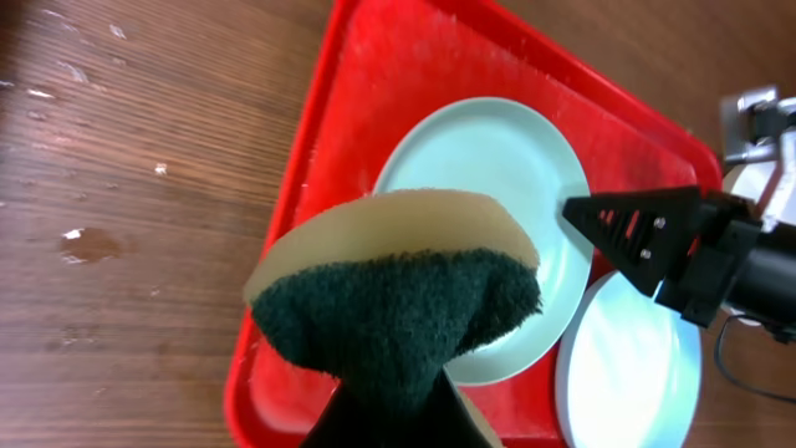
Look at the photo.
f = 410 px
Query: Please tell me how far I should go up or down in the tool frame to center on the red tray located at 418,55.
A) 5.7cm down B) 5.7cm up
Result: B
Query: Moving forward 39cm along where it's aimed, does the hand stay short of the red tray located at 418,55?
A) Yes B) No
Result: B
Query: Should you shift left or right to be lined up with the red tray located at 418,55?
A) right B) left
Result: A
